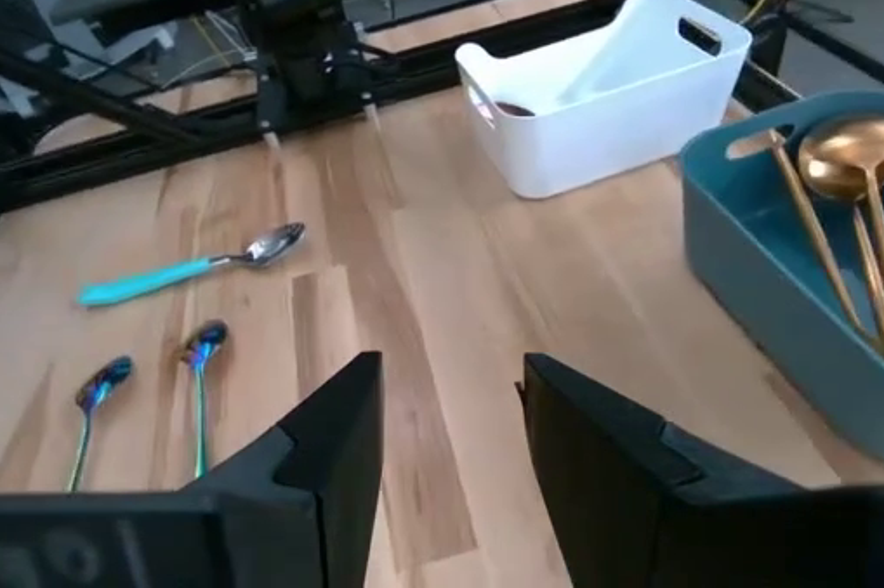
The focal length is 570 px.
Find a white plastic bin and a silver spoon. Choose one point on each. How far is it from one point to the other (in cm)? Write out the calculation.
White plastic bin: at (667, 84), depth ≈ 40.0 cm
Silver spoon: at (270, 247), depth ≈ 45.9 cm
Offset in the image plane ≈ 31.8 cm
Depth offset = 45.9 - 40.0 = 5.9 cm
Straight-line distance = √(offset in the image plane² + depth offset²) = √(31.8² + 5.9²) = 32.3 cm
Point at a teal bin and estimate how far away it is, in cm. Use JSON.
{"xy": [749, 248], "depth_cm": 28.8}
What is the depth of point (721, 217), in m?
0.302
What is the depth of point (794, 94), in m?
0.454
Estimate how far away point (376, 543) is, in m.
0.294
